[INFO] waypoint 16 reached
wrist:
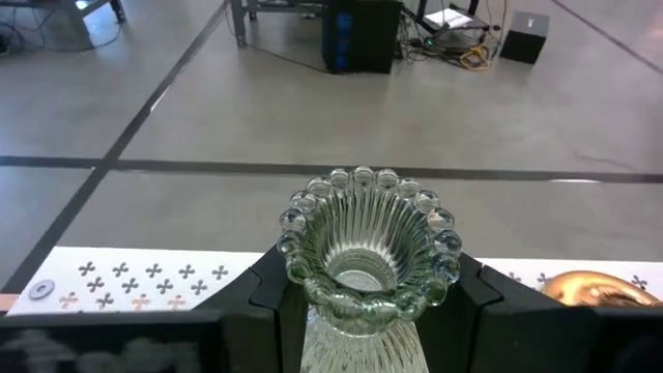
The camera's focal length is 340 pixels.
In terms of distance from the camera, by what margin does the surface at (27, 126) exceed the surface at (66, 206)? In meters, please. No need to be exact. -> 0.4 meters.
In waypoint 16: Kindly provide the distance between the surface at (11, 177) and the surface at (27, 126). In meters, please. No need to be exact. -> 0.4 meters.
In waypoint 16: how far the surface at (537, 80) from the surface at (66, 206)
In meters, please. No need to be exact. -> 3.0 meters.
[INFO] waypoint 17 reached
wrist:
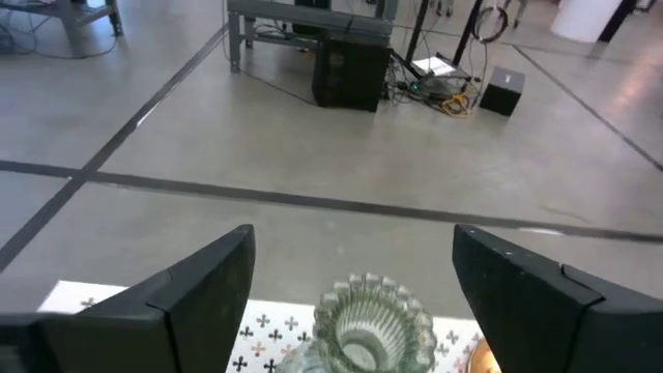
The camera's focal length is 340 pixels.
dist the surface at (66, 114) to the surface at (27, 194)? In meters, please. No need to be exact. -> 0.7 meters.
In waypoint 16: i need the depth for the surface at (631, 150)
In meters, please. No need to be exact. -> 1.9 meters.
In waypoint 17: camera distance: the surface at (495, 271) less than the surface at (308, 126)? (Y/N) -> Y.
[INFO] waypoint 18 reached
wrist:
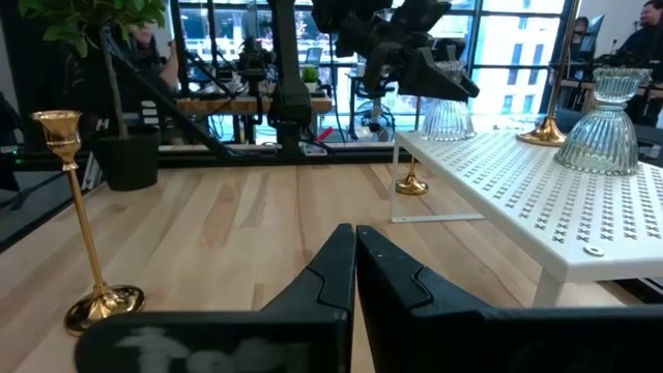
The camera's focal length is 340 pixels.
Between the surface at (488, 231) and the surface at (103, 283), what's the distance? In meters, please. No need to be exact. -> 0.5 meters.
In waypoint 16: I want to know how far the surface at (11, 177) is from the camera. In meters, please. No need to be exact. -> 1.6 meters.
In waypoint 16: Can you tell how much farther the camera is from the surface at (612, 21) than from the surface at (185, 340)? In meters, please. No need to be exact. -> 3.3 meters.
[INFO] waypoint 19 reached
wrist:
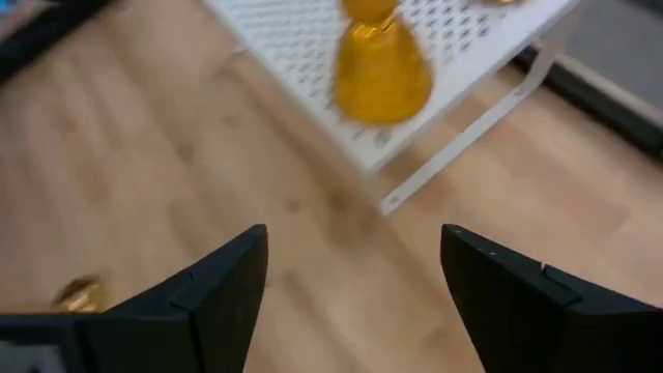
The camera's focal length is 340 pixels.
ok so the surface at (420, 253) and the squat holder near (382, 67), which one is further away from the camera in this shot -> The surface at (420, 253).
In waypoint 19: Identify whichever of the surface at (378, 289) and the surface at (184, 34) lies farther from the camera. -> The surface at (184, 34).
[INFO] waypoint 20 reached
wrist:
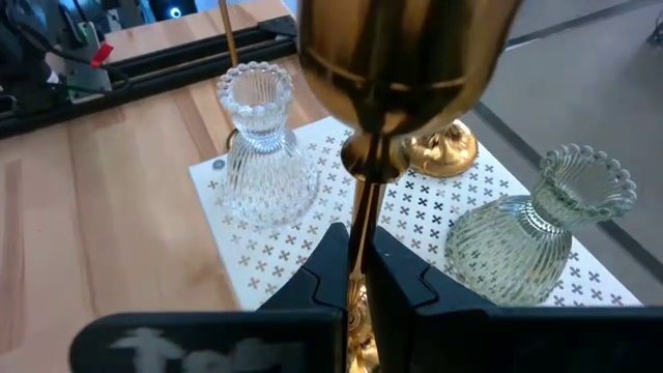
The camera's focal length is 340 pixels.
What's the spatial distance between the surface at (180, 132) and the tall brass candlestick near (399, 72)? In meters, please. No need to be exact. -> 0.4 meters.
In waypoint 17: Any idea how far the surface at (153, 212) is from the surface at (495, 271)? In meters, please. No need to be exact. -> 1.6 meters.
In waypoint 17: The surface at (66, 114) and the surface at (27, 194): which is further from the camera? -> The surface at (66, 114).
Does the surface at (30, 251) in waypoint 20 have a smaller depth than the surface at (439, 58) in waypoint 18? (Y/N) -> Y.
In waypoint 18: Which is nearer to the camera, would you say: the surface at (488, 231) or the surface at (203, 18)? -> The surface at (488, 231).
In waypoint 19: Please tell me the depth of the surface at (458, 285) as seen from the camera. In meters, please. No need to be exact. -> 0.1 meters.
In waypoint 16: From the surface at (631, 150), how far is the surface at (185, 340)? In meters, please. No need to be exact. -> 2.5 meters.
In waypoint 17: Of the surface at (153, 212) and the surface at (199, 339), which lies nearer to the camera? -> The surface at (199, 339).
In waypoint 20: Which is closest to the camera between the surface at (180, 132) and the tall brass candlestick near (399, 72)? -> The tall brass candlestick near (399, 72).
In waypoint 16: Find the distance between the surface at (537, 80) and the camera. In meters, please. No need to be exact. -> 2.4 meters.
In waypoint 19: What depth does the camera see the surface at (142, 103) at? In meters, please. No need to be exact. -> 0.5 meters.
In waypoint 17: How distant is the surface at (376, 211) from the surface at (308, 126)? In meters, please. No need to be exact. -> 0.8 meters.
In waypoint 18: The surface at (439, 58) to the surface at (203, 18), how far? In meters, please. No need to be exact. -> 3.0 meters.
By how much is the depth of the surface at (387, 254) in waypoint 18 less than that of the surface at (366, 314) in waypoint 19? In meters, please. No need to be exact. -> 0.2 meters.
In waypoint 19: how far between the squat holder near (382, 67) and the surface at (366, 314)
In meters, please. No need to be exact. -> 0.2 meters.
